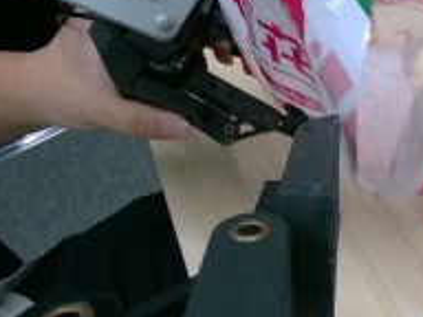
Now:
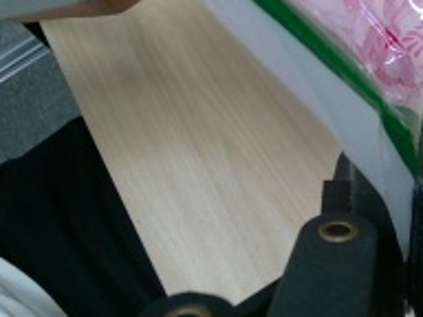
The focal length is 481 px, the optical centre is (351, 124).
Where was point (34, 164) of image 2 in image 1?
[101, 239]
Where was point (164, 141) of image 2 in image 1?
hidden
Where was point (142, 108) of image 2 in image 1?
[218, 214]
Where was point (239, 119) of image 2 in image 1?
hidden
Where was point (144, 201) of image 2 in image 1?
hidden
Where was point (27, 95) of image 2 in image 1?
[87, 146]
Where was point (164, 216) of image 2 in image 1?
out of view
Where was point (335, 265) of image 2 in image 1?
on the gripper
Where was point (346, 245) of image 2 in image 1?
on the gripper
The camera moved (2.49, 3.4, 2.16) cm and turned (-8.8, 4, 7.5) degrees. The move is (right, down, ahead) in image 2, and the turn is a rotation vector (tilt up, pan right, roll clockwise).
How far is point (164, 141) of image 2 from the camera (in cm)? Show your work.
Same point in image 1: hidden, so can't triangulate
Depth by eye: about 28.8 cm
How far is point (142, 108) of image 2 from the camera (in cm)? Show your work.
Same point in image 1: (218, 214)
Lens distortion: small
Corrected for the turn = (218, 214) rotated by (8.8, -4, -7.5) degrees = (192, 159)
Parallax in y = 159 - 108 = 51 px
Pixels from centre = 159 - 124 = 35 px
Depth = (focal length * move down - pixels from centre * move ahead) / parallax = (481 * 3.4 - 35 * 2.16) / 51 = (1635.4 - 75.6) / 51 = 1559.8 / 51 = 30.6 cm
